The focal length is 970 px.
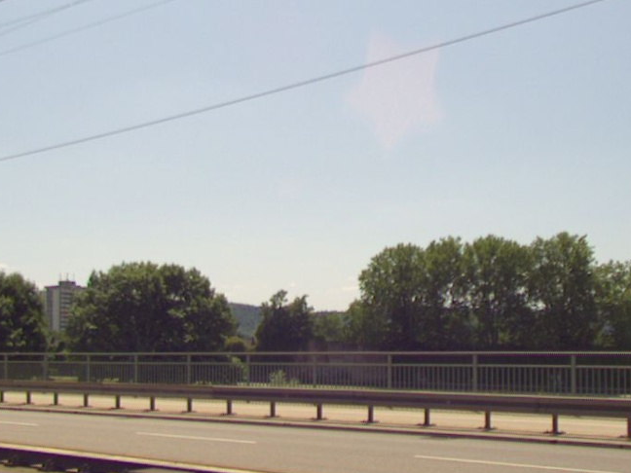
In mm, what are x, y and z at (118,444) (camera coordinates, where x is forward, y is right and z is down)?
(17361, -3595, 3687)

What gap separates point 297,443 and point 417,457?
3746 mm

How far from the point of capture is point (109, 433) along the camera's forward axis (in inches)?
819

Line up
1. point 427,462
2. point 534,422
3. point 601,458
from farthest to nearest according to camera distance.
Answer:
point 534,422 → point 601,458 → point 427,462

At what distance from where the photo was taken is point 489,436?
17740mm

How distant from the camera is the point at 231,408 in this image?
2136cm

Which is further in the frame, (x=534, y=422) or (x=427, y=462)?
(x=534, y=422)

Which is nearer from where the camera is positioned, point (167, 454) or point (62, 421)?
point (167, 454)

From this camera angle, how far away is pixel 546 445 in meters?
16.8

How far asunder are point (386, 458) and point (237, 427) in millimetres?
6961

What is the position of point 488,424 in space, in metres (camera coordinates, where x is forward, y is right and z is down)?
(17.66, 3.16, 3.36)

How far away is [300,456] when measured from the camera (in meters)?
15.1

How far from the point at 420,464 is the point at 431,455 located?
1569 millimetres

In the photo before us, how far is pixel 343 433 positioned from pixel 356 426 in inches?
66.0

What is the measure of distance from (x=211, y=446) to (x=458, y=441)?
14.8 feet

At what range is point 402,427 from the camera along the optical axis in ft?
68.7

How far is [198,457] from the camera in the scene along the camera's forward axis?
48.6ft

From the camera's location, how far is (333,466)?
44.6 ft

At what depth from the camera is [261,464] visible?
13.8 meters

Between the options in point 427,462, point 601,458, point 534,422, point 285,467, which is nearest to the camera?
point 285,467

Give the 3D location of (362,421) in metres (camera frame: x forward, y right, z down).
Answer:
(22.52, 1.09, 4.23)

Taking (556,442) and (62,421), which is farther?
(62,421)

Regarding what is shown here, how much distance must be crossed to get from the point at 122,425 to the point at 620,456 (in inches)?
478
